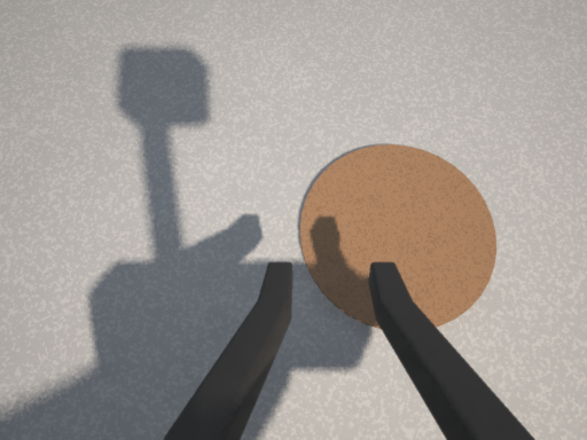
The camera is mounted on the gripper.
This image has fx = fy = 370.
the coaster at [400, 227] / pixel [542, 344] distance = 85 mm
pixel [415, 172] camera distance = 200 mm
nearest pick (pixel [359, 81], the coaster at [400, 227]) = the coaster at [400, 227]
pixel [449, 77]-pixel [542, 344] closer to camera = pixel [542, 344]
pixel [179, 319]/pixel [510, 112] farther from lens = pixel [510, 112]
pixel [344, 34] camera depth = 236 mm
